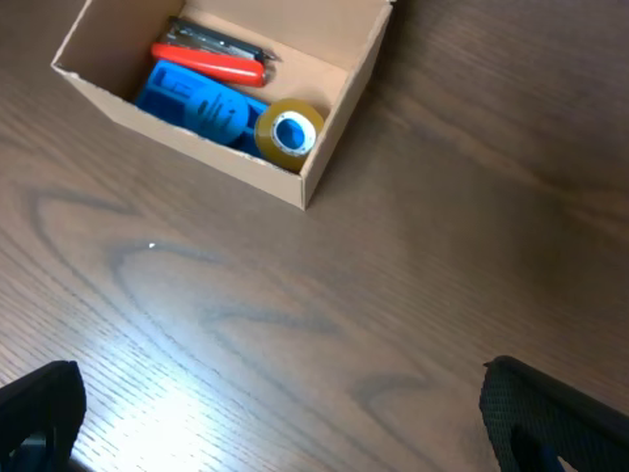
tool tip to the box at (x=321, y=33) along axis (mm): 301
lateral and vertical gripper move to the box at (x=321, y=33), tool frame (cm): right: 3.3, up: 7.6
